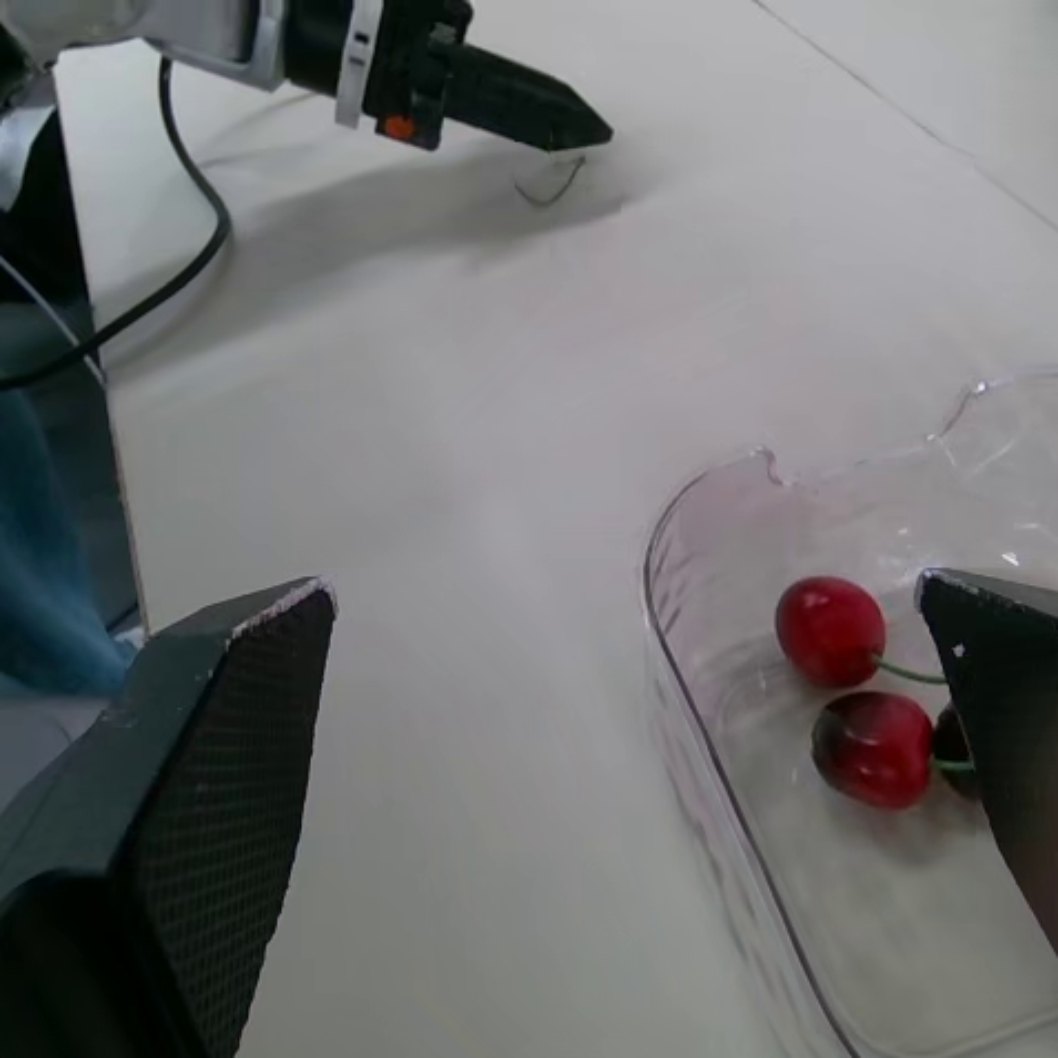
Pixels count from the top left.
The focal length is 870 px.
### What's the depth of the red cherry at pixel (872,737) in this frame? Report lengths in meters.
That's 0.23 m.

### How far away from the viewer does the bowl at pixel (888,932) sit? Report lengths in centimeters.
Roughly 22 cm from the viewpoint.

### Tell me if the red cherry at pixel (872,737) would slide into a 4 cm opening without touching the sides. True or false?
True.

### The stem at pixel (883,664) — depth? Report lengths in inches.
The stem at pixel (883,664) sits about 10 in away.

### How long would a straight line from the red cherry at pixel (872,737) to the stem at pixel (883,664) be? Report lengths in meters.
Somewhere around 0.03 m.

